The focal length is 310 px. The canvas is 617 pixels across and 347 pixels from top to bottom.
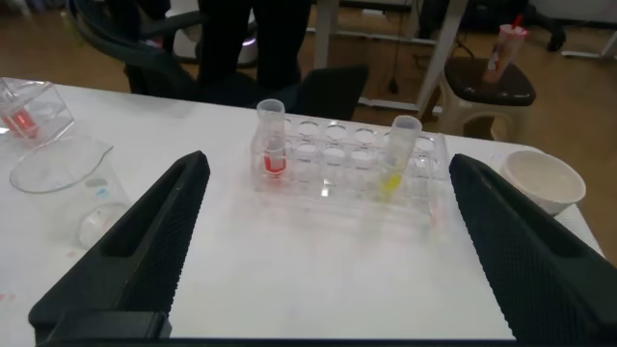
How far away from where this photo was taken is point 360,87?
775 mm

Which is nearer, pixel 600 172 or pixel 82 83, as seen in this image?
pixel 600 172

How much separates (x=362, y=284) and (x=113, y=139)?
1.403 ft

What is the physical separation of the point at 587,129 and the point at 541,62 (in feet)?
2.556

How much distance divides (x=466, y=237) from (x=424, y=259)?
6.7cm

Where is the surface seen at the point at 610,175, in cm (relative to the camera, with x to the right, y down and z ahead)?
(146.0, -0.4, 148.4)

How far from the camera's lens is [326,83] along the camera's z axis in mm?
665

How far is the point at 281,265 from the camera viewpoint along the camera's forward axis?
350mm

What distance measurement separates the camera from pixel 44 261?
34.5 cm

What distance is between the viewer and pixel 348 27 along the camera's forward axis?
2.598 metres

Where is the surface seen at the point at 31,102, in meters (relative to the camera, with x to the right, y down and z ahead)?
(-0.401, -0.108, 0.451)

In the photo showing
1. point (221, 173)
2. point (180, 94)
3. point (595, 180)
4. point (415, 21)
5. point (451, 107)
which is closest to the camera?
point (221, 173)

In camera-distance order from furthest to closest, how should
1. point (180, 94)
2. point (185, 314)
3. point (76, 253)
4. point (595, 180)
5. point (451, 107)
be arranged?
point (595, 180), point (451, 107), point (180, 94), point (76, 253), point (185, 314)

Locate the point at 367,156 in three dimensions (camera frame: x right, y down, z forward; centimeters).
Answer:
(7.7, -2.5, 39.3)

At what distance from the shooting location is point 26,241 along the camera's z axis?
36.1 cm

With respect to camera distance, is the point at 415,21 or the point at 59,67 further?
the point at 415,21

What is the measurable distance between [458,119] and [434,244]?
0.902 m

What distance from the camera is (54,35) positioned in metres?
2.319

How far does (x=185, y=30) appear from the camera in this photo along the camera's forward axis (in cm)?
191.8

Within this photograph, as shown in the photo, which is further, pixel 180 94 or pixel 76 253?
pixel 180 94

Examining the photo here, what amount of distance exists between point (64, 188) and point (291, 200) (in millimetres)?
242

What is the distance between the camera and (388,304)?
32.4 centimetres

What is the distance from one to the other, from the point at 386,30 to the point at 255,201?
8.524ft
